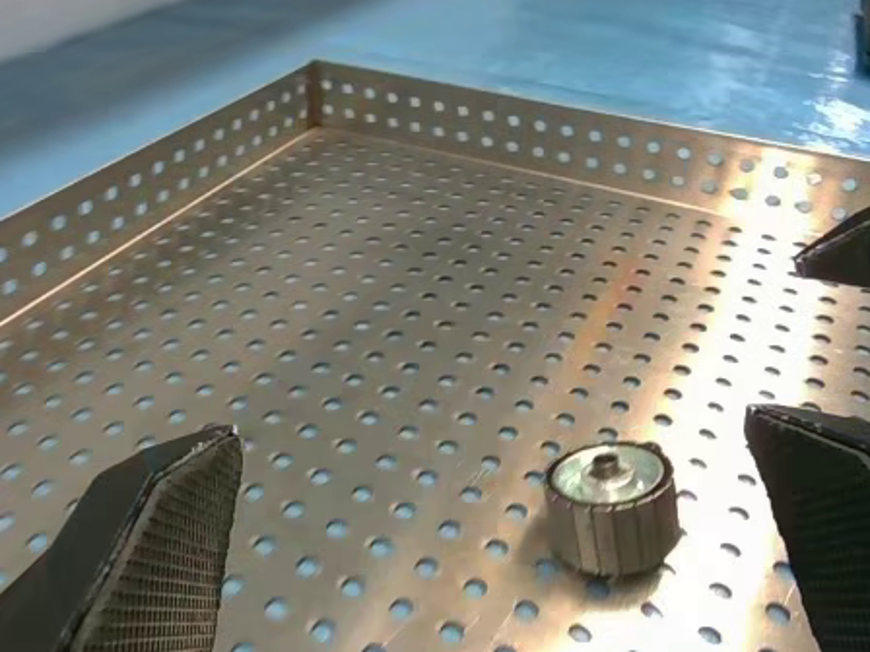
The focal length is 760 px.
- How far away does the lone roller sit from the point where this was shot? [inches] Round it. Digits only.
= 8
